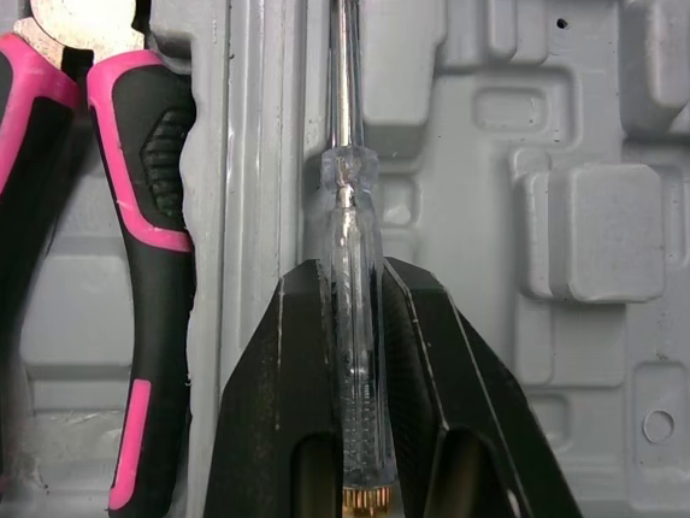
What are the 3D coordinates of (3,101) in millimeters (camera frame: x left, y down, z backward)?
(73, -34, -97)

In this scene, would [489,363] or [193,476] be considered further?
[193,476]

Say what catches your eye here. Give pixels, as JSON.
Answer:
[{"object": "clear-handled screwdriver", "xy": [347, 180]}]

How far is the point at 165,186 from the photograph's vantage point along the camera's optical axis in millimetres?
103

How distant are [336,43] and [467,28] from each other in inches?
1.32

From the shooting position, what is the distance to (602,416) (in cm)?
12.1

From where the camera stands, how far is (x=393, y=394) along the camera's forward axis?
82mm

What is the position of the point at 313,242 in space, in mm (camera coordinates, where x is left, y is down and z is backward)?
(7, -4, -107)

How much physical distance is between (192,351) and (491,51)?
10.1 centimetres

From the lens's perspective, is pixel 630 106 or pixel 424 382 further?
pixel 630 106

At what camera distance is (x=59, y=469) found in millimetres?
117

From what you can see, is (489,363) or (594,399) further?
(594,399)

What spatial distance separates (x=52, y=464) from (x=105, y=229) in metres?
0.06

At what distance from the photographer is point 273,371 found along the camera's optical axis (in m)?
0.06

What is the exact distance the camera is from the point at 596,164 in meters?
0.11

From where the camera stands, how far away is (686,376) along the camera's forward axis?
12.0cm

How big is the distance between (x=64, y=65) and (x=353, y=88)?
2.60 inches

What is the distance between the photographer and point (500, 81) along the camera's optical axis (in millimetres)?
117
